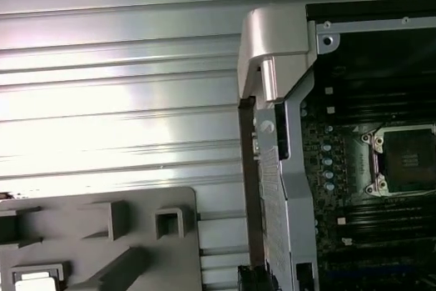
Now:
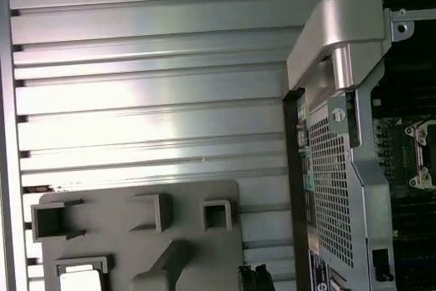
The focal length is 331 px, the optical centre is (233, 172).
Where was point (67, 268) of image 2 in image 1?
[23, 276]
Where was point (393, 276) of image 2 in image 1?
[315, 290]
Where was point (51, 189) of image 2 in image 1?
[10, 196]
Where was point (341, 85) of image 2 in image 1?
[269, 97]
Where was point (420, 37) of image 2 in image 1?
[356, 48]
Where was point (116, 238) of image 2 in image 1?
[73, 245]
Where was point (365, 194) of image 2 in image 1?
[288, 208]
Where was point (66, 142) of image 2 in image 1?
[25, 149]
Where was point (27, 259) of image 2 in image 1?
out of view
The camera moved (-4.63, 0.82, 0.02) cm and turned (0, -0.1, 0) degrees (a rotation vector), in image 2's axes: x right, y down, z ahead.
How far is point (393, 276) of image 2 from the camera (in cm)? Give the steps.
Match in image 1: (315, 290)
Lens distortion: small
With the camera's turn undone = (315, 290) rotated by (0, 0.1, 0) degrees = (316, 290)
Parallax in x = 316 - 393 = -77 px
Pixels from centre = 316 - 233 = 83 px
Depth = (focal length · move right - pixels from centre · move ahead) / parallax = (331 · (-4.63) - 83 · 0.02) / (-77) = (-1532.53 - 1.66) / (-77) = -1534.19 / (-77) = 19.9 cm
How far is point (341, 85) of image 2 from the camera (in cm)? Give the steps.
Match in image 1: (269, 97)
Lens distortion: small
With the camera's turn undone = (269, 97) rotated by (0, 0.1, 0) degrees = (270, 97)
Parallax in x = 270 - 341 = -71 px
Pixels from centre = 270 - 233 = 37 px
Depth = (focal length · move right - pixels from centre · move ahead) / parallax = (331 · (-4.63) - 37 · 0.02) / (-71) = (-1532.53 - 0.74) / (-71) = -1533.27 / (-71) = 21.6 cm
